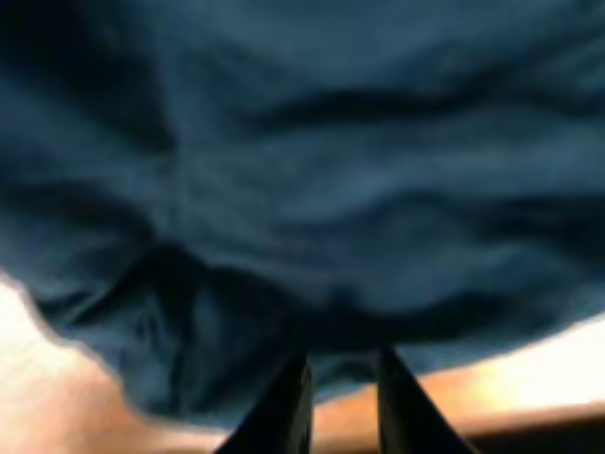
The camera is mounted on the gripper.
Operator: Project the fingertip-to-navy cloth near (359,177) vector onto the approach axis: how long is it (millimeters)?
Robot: About 45 mm.
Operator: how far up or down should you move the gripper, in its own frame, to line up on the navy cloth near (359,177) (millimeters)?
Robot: 32 mm up.
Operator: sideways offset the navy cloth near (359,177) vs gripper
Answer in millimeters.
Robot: 4 mm right.
